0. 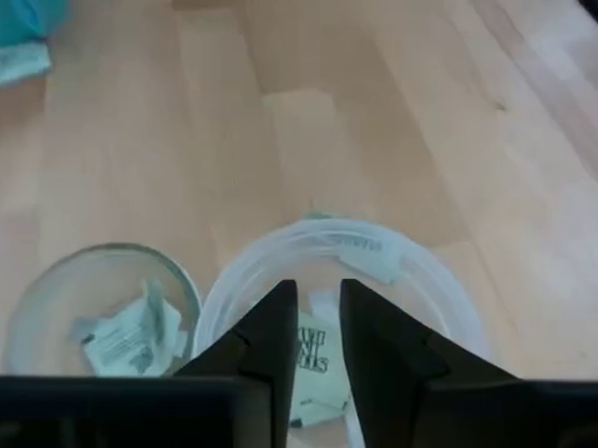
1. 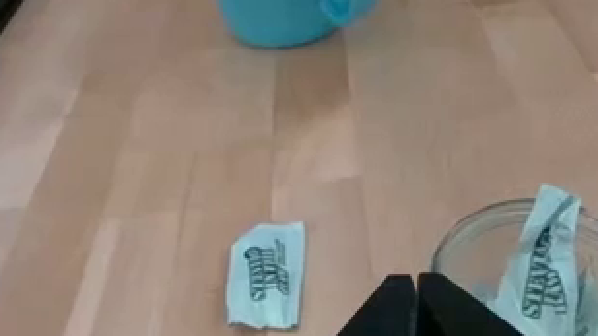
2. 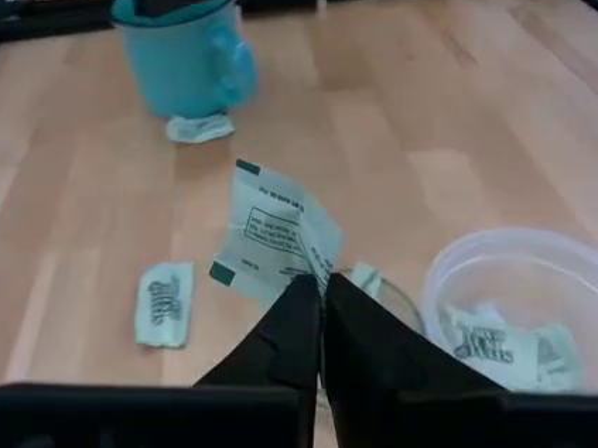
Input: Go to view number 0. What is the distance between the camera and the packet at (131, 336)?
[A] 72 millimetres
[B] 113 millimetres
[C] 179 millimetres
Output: C
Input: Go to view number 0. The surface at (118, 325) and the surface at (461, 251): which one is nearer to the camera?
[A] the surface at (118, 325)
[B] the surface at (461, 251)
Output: A
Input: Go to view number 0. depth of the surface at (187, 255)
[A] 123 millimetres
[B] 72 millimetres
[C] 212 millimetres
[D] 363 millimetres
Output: C
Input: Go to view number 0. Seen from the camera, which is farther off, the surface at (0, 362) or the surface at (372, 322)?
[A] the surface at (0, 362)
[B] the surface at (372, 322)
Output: A
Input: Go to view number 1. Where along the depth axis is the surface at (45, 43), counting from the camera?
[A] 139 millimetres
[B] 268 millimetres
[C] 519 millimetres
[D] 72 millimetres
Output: C
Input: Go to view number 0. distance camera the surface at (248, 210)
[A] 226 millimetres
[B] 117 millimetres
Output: A
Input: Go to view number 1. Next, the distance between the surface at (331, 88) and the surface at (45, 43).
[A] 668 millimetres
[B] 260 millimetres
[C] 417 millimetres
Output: B
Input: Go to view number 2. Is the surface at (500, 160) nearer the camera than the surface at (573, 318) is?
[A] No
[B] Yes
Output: A
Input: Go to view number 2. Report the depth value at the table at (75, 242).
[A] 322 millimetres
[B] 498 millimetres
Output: A
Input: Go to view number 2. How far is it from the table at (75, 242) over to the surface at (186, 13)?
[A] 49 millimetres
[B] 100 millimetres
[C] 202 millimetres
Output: C
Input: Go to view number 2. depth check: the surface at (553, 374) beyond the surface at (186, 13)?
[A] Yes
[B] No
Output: B
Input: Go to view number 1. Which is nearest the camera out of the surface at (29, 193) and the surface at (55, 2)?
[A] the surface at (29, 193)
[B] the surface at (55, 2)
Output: A
